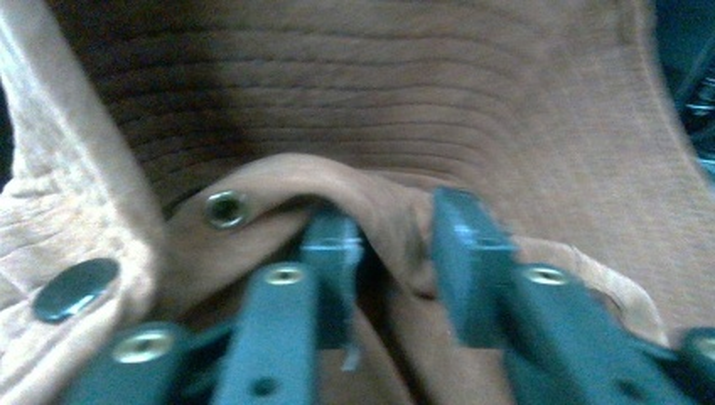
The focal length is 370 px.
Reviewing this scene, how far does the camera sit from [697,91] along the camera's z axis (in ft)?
3.686

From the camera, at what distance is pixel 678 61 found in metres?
1.051

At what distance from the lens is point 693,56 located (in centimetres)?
103.3

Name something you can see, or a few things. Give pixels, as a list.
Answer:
- metal eyelet [225,208]
- dark snap button [76,284]
